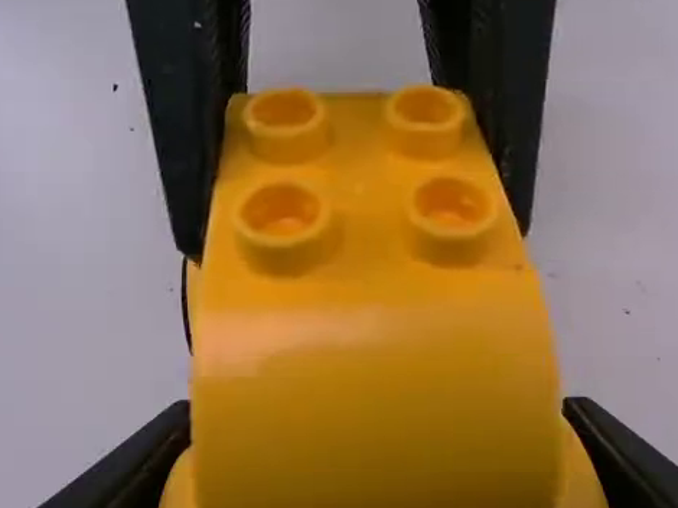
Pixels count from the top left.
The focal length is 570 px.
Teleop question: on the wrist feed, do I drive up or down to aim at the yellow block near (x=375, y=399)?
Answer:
up
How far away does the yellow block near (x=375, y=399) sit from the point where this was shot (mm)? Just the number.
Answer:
51
